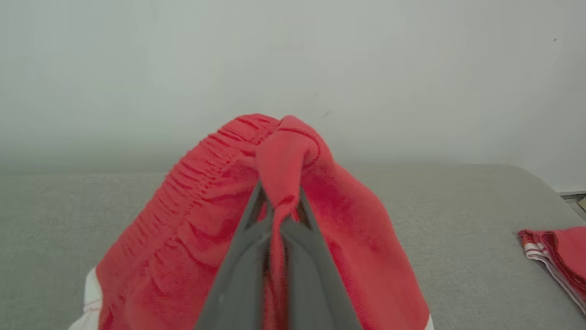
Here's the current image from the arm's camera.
**Farther one, the spot at pixel (81, 163) or the spot at pixel (169, 26)?**
spot at pixel (81, 163)

**How much further away from here is the spot at pixel (545, 241) than the spot at pixel (27, 60), in cm? Leave out the unit.**
10.4

**How far from the camera would you say the spot at pixel (471, 299) is, in cm? Leave out the unit.**
34.2

**Report the depth difference of the spot at pixel (434, 149) with respect to the spot at pixel (71, 85). I need it in cm. Leave out the unit.**
33.2

**Estimate the real-world distance between the spot at pixel (434, 149) and the spot at pixel (27, 60). I need it in cm. Leave out the unit.**
69.3

**What's the length of the vector from the spot at pixel (471, 299) to the spot at pixel (545, 241), in cm? Leave out the unit.**
15.7

